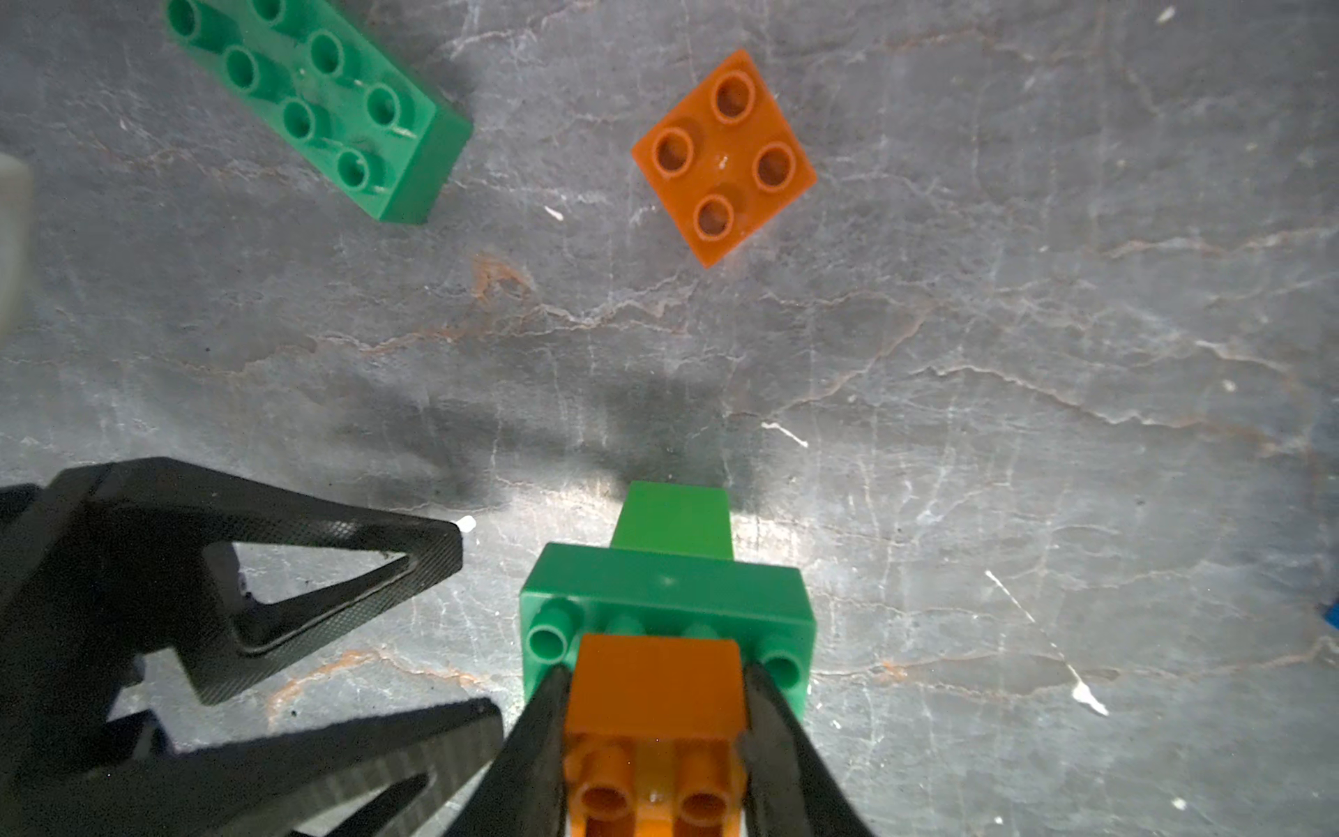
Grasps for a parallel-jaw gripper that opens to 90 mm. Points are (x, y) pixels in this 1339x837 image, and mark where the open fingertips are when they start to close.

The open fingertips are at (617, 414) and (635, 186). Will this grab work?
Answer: No

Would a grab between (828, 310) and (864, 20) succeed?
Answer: No

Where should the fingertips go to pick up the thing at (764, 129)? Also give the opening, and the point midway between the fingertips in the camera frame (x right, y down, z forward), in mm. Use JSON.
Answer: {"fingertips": [[639, 246], [815, 92]], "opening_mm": 54, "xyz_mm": [17, -58, 121]}

